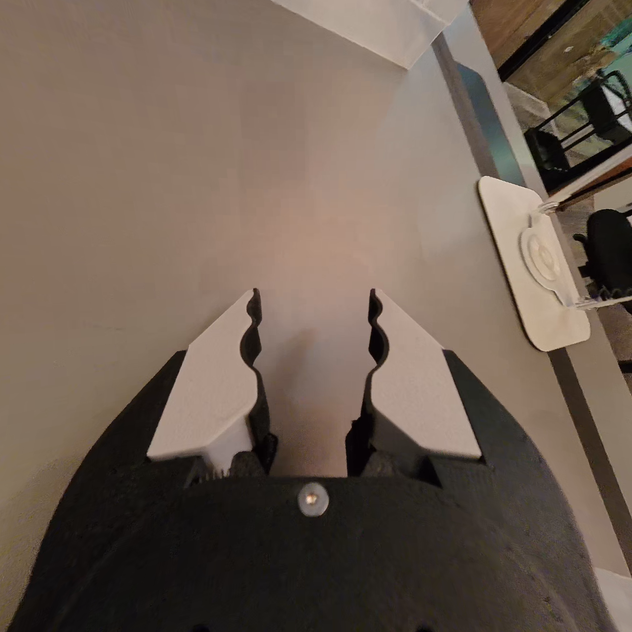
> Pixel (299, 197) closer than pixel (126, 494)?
no
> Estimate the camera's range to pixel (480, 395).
Around 0.075 m.
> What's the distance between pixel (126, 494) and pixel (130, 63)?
The distance is about 0.240 m.
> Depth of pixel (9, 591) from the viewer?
Pixel (9, 591) sits about 0.096 m away.
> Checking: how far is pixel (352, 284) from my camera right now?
Approximately 0.204 m.
